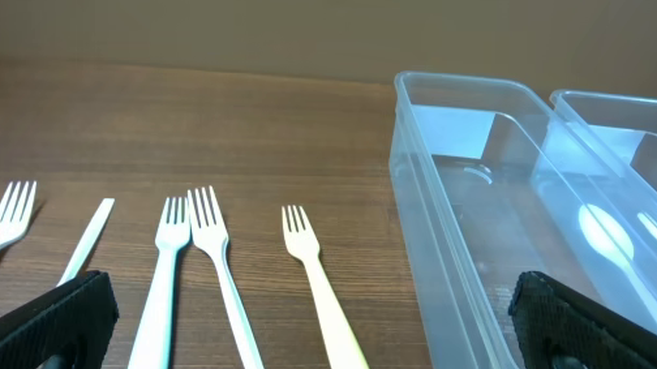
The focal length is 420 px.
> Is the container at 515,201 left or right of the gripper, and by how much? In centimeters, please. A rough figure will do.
19 cm right
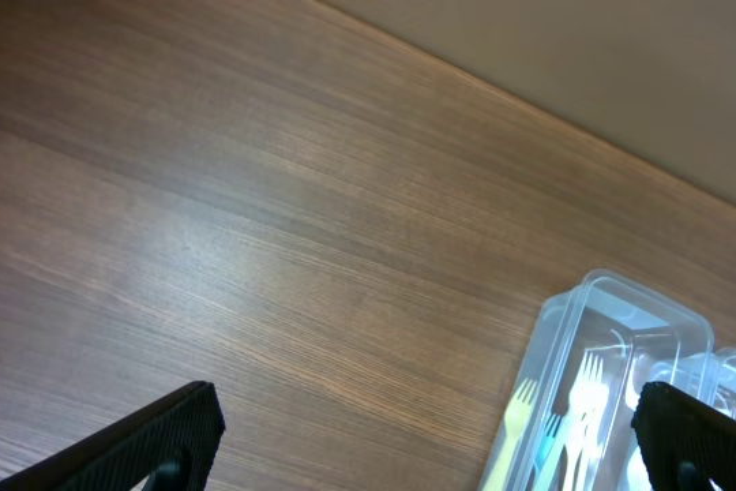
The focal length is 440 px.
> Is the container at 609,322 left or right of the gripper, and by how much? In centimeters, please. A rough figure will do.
19 cm right
